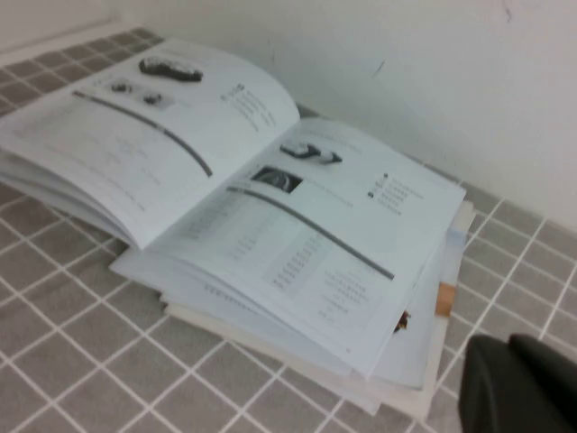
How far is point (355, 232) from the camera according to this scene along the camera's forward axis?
0.502 metres

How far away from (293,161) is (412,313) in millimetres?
198

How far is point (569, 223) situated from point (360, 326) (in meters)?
0.307

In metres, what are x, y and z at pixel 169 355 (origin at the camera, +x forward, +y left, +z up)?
(0.398, 0.085, -0.093)

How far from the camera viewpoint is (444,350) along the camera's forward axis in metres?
0.450

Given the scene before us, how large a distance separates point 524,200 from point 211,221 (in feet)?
1.175

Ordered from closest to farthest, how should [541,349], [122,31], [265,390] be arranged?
[541,349]
[265,390]
[122,31]

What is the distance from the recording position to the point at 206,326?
1.373 feet

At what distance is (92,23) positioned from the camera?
0.741 m

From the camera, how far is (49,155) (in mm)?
475

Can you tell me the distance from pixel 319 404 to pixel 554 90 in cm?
37.8

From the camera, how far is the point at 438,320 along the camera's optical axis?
18.22 inches

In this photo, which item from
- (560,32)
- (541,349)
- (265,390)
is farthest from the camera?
(560,32)

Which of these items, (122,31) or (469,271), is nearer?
(469,271)

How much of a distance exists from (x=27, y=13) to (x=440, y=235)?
609 millimetres

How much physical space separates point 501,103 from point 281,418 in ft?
1.291

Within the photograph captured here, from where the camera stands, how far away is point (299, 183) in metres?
0.531

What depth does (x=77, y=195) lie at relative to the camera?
1.524ft

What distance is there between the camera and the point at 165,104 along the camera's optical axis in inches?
21.88

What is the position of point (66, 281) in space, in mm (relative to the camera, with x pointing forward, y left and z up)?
(429, 172, -42)

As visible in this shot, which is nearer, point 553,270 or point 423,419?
point 423,419

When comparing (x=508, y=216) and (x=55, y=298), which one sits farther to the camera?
(x=508, y=216)

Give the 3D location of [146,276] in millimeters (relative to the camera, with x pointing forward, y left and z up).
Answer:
(433, 111, -38)
